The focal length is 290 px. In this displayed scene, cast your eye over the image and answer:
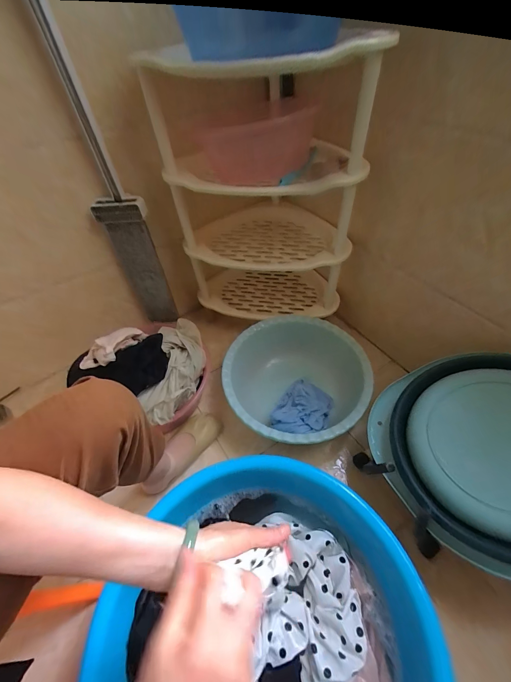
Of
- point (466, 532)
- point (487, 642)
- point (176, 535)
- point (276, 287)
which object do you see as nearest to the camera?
point (176, 535)

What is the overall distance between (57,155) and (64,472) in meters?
0.63

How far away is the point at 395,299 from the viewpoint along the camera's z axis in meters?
0.86

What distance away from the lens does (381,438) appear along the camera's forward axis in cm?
59.6

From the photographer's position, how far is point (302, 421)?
2.295ft

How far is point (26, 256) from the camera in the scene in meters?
0.70

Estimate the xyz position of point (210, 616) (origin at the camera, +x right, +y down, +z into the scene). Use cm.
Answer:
(-3.4, 20.9, 21.7)

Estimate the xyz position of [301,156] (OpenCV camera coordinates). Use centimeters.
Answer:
(10.7, -43.3, 67.1)

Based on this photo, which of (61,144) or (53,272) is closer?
(61,144)

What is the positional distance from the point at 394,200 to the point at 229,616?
0.77 meters

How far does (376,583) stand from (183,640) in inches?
17.12

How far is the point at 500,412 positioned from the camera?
498 millimetres

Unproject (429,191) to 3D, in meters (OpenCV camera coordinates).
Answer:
(0.353, -0.303, 0.578)

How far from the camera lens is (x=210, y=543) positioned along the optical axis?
0.977 ft

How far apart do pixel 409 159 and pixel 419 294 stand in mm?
334

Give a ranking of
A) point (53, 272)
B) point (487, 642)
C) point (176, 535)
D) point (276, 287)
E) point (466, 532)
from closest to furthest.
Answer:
point (176, 535)
point (466, 532)
point (487, 642)
point (53, 272)
point (276, 287)

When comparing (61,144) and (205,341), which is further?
(205,341)

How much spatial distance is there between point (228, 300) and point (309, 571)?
2.448 feet

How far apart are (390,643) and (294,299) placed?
808mm

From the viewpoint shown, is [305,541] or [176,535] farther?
[305,541]

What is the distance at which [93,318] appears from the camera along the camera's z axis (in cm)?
85.4

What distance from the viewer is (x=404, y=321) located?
2.869 feet

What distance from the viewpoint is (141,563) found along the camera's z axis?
27.3 cm
